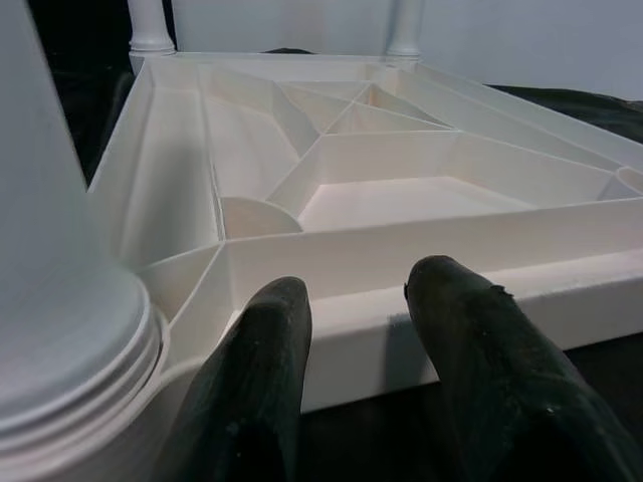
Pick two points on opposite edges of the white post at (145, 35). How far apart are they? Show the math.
Physical span: about 3.3 cm
Edges: (132, 36), (169, 35)
Span in the image = sqrt((169 - 132)^2 + (36 - 35)^2) = 37 px
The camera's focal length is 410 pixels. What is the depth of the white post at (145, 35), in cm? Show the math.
Distance = focal length * physical span / span in the image = 410 * 3.3 / 37 = 36.6 cm
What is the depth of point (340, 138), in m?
0.23
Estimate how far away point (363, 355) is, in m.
0.12
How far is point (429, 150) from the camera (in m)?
0.25
